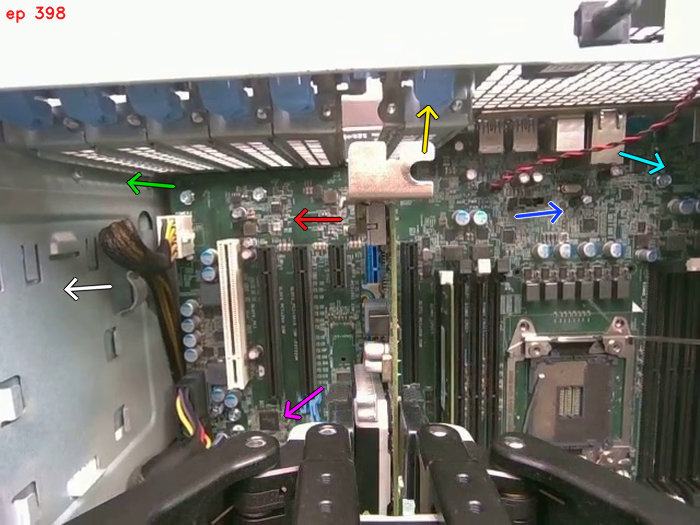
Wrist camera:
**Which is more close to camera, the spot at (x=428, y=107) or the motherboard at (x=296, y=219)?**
spot at (x=428, y=107)

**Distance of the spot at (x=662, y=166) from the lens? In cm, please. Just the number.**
24.1

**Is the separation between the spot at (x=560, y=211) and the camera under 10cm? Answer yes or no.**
no

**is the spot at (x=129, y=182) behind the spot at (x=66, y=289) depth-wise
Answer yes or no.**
yes

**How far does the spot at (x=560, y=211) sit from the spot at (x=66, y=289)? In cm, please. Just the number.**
24.7

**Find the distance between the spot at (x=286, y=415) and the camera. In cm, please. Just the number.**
26.1

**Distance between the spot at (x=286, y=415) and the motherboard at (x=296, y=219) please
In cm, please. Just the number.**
11.8

